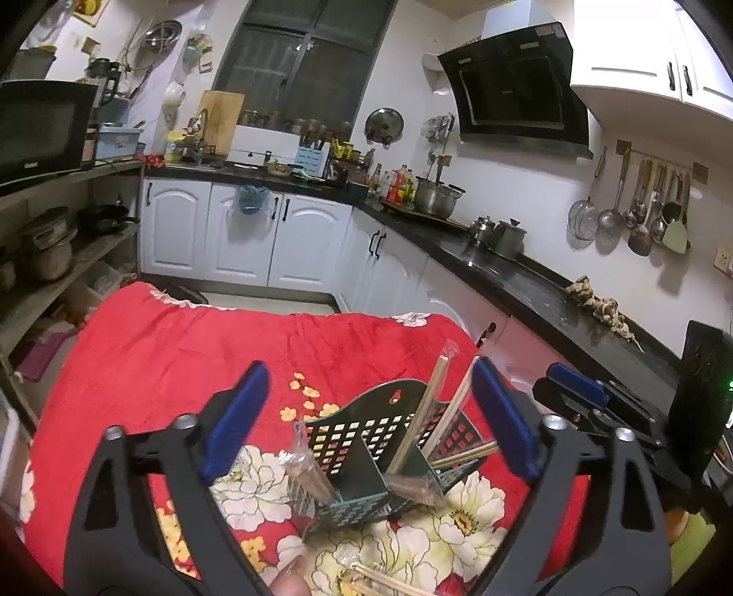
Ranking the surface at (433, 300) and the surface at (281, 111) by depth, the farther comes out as the surface at (281, 111).
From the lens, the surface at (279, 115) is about 1.72 m away.
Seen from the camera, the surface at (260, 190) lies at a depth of 1.35 m.
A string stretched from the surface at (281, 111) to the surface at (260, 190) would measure 0.90 m.
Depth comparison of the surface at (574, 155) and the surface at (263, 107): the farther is the surface at (263, 107).
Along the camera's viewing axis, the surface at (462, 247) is 0.98 m out.
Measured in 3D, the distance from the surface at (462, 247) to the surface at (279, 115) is 1.68 m.
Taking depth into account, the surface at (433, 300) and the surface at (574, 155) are 0.93 m apart.
